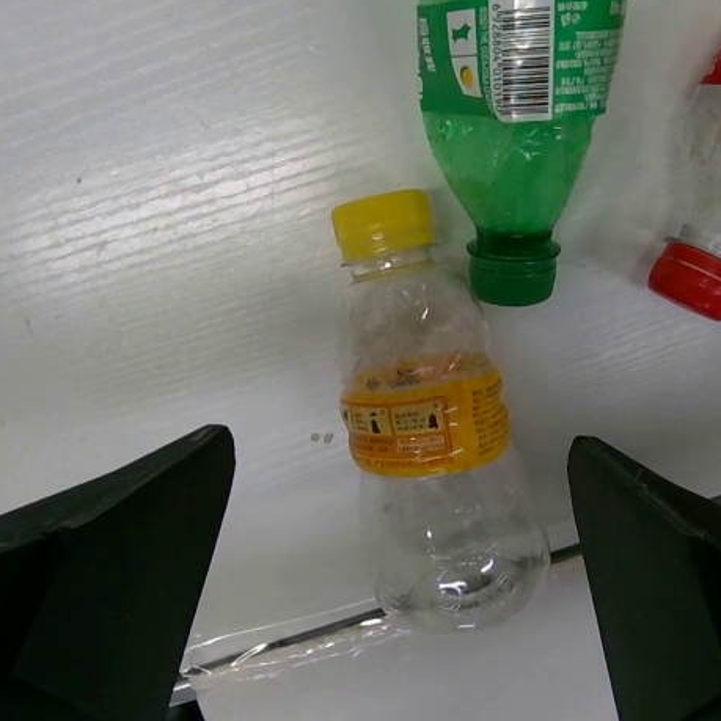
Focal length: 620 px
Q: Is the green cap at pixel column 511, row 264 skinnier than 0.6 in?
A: no
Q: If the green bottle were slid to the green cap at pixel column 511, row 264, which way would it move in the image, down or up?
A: down
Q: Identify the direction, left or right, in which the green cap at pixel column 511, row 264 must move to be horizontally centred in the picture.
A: left
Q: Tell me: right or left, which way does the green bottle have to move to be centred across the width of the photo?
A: left
